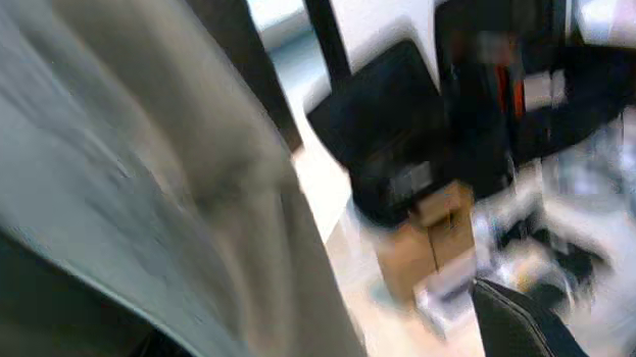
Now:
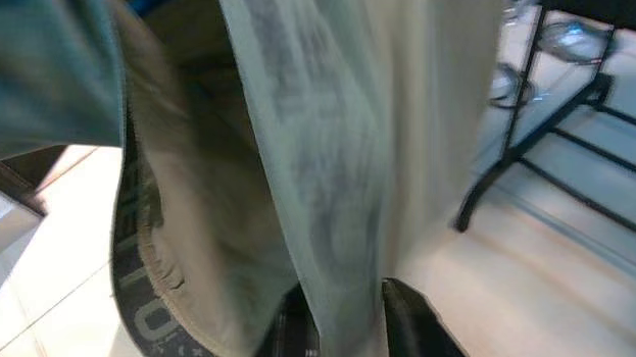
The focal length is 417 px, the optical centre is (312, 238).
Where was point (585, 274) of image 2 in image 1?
out of view
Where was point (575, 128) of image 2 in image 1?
out of view
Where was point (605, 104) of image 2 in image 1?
out of view
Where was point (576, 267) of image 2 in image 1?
out of view
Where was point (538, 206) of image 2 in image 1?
out of view
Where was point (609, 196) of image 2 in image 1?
out of view
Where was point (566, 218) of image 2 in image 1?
out of view
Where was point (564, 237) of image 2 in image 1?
out of view
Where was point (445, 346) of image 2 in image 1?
on the gripper
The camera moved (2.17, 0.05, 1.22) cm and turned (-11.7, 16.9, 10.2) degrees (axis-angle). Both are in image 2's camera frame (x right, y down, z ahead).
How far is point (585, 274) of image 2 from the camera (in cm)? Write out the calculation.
Same point in image 1: out of view, so can't triangulate
Depth: about 80.1 cm
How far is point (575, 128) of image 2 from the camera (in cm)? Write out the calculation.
Same point in image 1: out of view, so can't triangulate
Depth: about 90.5 cm
